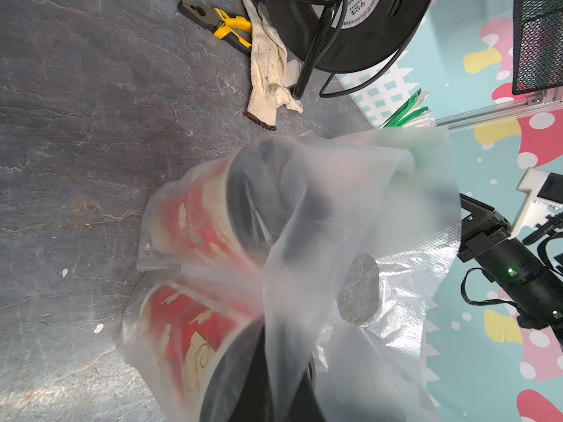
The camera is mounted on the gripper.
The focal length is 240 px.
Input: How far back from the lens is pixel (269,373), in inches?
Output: That's 2.8 in.
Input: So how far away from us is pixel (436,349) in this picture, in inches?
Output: 27.4 in from the camera.
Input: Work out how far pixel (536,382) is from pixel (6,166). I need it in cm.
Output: Around 97.9 cm.
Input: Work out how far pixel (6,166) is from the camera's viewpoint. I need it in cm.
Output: Its depth is about 18.2 cm.
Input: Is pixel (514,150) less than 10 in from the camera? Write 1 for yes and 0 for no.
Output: 0
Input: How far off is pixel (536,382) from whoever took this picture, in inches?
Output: Its depth is about 22.2 in.
